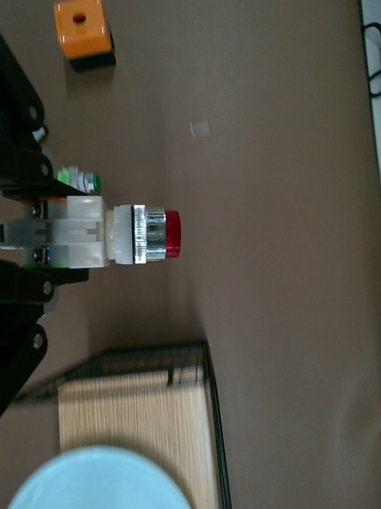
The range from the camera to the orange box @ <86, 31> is 47.9 cm.
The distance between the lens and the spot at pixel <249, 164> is 49.8 cm.
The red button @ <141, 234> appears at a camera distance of 13.9 cm.
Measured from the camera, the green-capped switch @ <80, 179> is 48.4 cm away.
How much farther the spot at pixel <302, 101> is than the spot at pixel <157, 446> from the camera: 22.0 cm.
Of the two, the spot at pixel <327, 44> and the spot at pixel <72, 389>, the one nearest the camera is the spot at pixel <72, 389>.
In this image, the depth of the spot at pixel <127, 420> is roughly 29.7 cm.
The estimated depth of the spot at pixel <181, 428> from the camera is 29.3 cm.
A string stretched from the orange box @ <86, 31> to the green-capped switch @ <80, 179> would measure 23.2 cm.
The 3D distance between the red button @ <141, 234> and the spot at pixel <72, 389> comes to 23.6 cm.
